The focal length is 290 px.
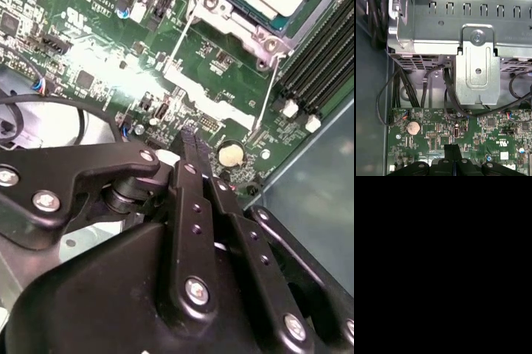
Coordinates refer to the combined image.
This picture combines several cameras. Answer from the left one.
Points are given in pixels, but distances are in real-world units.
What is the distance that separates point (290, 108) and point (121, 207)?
0.141 m

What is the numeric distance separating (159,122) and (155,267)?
16.3 centimetres

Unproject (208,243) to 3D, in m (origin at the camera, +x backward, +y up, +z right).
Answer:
(-0.081, -0.018, 0.009)

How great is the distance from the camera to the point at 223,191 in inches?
4.89

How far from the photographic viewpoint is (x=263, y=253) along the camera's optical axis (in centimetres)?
8.9

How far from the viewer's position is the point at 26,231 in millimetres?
65

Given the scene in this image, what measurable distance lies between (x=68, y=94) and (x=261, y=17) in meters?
0.141

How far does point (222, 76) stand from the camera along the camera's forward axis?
0.203 metres

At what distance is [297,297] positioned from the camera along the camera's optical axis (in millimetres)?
102

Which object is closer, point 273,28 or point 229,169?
point 273,28

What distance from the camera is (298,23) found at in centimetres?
18.2

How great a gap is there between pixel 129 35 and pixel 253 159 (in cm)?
13.1

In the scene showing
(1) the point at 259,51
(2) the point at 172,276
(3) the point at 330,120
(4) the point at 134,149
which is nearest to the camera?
(2) the point at 172,276

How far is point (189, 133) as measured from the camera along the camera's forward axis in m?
0.162

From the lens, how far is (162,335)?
2.30 inches

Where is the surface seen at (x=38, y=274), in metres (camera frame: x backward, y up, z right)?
(-0.064, -0.022, -0.031)

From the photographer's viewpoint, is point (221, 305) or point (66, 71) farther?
point (66, 71)
